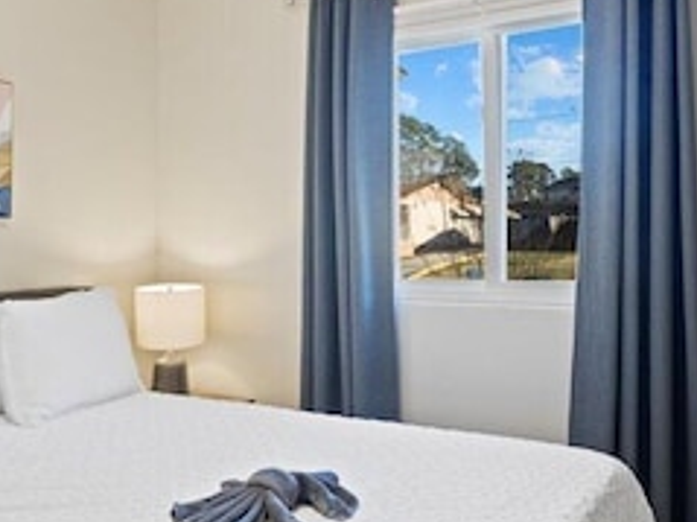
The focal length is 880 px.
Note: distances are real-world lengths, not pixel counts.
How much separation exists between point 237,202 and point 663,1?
1.92 m

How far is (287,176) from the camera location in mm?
3720

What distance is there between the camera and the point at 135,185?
3956 mm

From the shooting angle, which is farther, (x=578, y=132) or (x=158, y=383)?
(x=158, y=383)

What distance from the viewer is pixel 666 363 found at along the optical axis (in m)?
2.78

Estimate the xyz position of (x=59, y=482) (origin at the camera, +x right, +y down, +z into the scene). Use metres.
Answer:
(-0.74, 0.56, 2.21)

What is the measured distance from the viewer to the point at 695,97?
9.20 ft

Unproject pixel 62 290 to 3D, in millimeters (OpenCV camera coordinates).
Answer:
(-1172, 119, 3545)

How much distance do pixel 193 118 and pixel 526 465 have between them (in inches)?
93.7

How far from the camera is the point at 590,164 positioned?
2938 millimetres

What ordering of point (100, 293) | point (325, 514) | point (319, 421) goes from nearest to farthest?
point (325, 514) < point (319, 421) < point (100, 293)

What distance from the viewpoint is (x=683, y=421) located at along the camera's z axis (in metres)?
2.80

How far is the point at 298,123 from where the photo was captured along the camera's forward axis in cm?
368

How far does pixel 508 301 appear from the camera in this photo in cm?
327

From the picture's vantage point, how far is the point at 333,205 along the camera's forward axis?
3.46 m

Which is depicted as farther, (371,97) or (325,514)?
(371,97)

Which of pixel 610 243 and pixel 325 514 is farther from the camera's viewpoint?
pixel 610 243

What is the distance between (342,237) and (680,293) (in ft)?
4.09

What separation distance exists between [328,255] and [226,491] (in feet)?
5.19

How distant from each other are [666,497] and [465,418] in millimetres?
779

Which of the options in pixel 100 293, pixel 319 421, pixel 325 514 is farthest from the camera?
pixel 100 293

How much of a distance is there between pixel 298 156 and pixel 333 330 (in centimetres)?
77

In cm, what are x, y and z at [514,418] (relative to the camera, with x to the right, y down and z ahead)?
(60, 57, 321)
